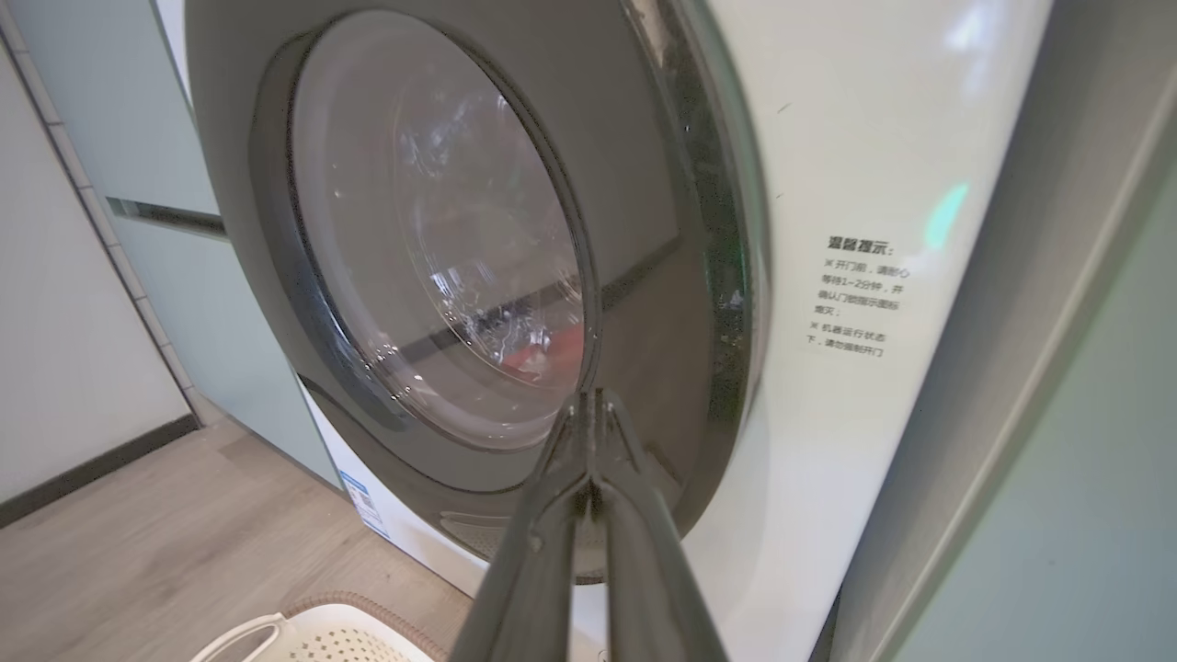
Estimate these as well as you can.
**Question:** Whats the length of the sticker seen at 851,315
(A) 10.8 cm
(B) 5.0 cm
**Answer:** (B)

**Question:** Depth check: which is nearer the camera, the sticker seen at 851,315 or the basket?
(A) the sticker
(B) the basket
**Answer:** (A)

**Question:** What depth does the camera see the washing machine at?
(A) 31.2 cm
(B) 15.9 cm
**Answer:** (B)

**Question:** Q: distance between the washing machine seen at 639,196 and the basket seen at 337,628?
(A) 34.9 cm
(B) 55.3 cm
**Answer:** (B)

